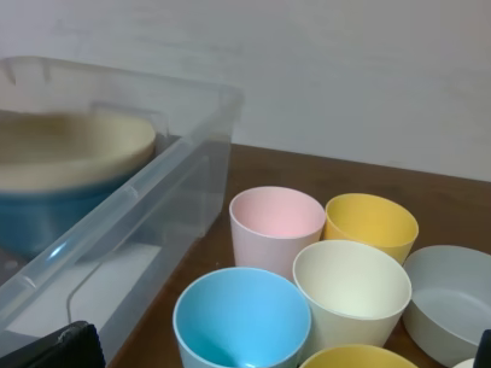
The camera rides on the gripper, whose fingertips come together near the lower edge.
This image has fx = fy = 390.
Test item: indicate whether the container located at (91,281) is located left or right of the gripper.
Left

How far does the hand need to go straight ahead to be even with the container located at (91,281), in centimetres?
10.8 centimetres

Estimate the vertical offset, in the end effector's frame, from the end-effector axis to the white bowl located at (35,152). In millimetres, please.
31 millimetres down

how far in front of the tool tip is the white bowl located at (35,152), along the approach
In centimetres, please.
30.0 centimetres

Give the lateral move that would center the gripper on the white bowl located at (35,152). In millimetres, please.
245 millimetres left

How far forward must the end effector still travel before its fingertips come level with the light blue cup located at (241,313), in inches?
5.6 inches

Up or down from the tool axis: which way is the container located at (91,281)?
Down

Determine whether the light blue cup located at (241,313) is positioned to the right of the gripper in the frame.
No

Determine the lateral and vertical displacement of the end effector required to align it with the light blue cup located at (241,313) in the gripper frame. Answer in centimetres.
2.8 centimetres left / 10.0 centimetres down

